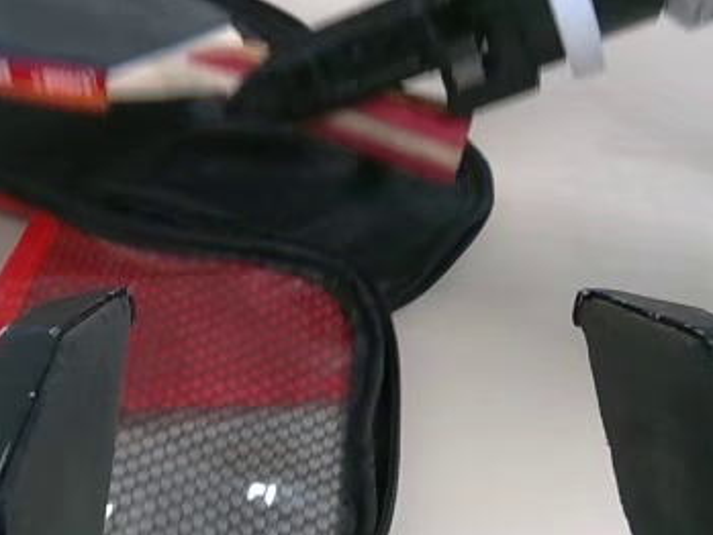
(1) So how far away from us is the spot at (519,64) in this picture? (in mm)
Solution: About 236 millimeters.
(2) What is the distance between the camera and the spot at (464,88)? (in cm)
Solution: It's roughly 24.2 centimeters from the lens.
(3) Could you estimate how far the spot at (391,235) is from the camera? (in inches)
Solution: Estimated at 11.2 inches.
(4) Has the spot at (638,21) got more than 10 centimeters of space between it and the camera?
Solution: Yes.
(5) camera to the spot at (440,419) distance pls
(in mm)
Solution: It's 230 millimeters away.
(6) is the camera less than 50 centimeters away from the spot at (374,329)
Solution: Yes.
